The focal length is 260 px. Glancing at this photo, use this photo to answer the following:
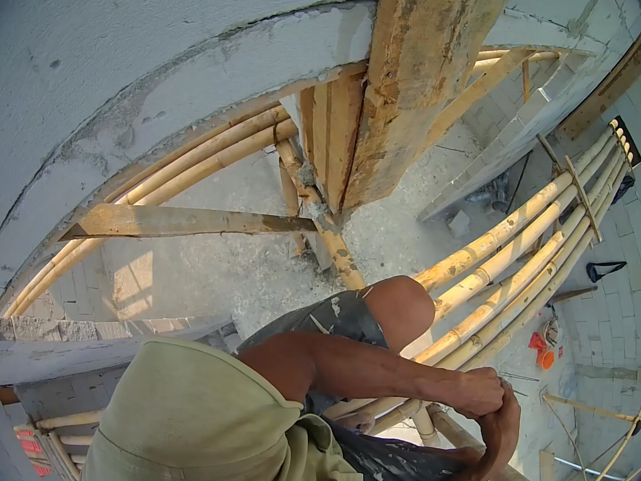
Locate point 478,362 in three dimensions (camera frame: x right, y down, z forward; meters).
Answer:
(0.484, 0.372, 0.630)

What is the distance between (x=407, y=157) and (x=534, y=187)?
2.539m

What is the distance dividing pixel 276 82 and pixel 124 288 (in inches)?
119.83

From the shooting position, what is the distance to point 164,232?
41.4 centimetres

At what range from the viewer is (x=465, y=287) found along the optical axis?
67.3 cm

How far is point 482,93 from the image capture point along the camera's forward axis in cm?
49.7

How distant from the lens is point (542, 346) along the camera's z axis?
197.6 centimetres

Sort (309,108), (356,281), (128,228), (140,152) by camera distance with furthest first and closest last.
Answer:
1. (356,281)
2. (309,108)
3. (128,228)
4. (140,152)

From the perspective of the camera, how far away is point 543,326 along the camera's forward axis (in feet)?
6.462

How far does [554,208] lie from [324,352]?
3.421 feet

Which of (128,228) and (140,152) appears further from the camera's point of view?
(128,228)

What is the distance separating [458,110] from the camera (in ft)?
1.889

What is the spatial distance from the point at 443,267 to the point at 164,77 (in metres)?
0.744

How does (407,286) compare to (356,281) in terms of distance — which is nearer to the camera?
(407,286)

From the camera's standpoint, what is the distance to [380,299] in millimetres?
354

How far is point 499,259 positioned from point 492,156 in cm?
79.4

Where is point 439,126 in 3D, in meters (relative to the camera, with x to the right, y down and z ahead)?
(0.332, -0.316, 0.628)

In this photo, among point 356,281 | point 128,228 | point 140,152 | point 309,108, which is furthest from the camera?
point 356,281

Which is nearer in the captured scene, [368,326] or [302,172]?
[368,326]

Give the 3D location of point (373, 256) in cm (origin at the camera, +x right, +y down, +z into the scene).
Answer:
(47.6, 14.7, 234.1)

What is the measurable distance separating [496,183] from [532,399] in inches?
101.69

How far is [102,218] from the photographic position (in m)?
0.299

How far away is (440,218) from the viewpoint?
2.385 meters
